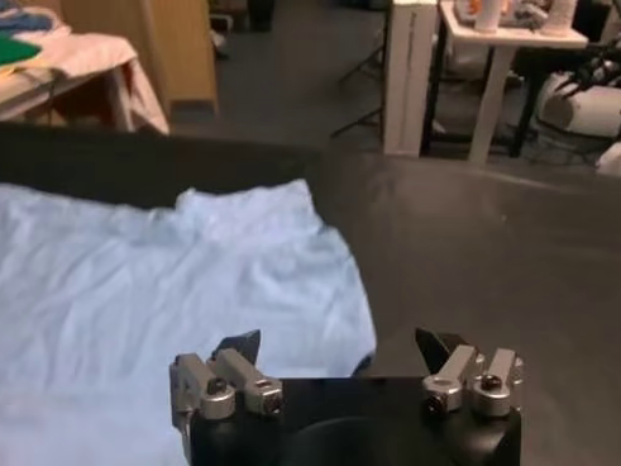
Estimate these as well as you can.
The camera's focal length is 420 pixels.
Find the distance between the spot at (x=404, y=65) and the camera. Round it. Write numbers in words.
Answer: Forty-five inches
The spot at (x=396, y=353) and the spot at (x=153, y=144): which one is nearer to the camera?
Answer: The spot at (x=396, y=353)
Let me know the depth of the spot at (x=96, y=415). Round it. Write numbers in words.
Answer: Eleven inches
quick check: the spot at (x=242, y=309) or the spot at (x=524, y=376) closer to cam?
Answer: The spot at (x=524, y=376)
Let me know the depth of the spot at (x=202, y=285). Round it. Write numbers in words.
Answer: Fifteen inches
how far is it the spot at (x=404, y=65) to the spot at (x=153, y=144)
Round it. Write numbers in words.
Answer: Thirty-one inches
